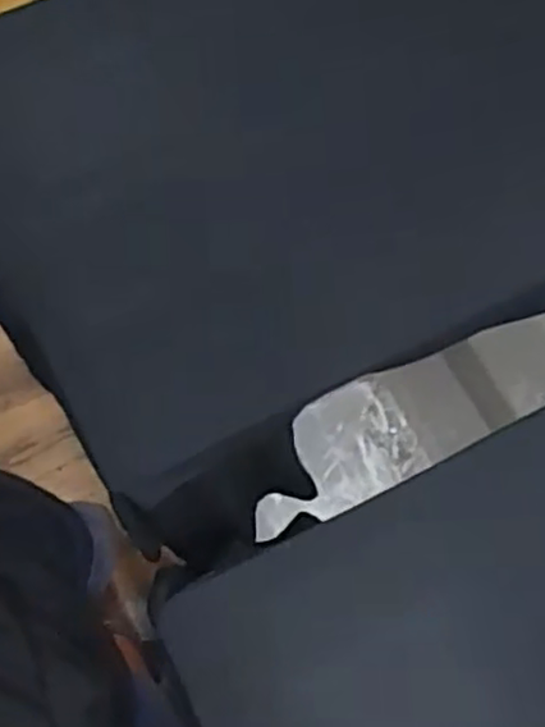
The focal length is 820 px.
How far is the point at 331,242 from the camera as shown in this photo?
0.57 meters

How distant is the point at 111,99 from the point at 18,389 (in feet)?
2.82

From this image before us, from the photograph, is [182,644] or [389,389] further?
[389,389]

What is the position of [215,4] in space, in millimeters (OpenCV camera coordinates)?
(-47, -288, 640)

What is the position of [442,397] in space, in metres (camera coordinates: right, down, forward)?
(0.245, 0.047, 1.241)

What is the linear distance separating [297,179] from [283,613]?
0.959 feet

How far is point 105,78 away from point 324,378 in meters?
0.30

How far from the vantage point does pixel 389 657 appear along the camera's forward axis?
517 millimetres

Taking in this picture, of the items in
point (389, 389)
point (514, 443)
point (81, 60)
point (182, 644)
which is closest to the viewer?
point (182, 644)

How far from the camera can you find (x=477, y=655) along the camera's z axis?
20.53 inches

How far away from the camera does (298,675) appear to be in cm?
50.2

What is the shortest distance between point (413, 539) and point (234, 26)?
0.40 meters

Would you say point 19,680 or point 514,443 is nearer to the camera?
point 19,680

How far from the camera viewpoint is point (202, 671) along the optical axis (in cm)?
49.0

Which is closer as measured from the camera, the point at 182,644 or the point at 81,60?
the point at 182,644

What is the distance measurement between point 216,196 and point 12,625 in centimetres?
31.8

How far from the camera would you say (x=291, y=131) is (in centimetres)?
58.2

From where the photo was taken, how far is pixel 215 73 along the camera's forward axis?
612 millimetres

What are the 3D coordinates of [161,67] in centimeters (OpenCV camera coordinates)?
(-8.8, -23.4, 62.6)

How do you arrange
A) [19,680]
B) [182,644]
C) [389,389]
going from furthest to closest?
1. [389,389]
2. [182,644]
3. [19,680]

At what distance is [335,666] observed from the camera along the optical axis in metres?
0.51

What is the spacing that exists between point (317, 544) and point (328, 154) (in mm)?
269

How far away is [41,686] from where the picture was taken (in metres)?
0.42
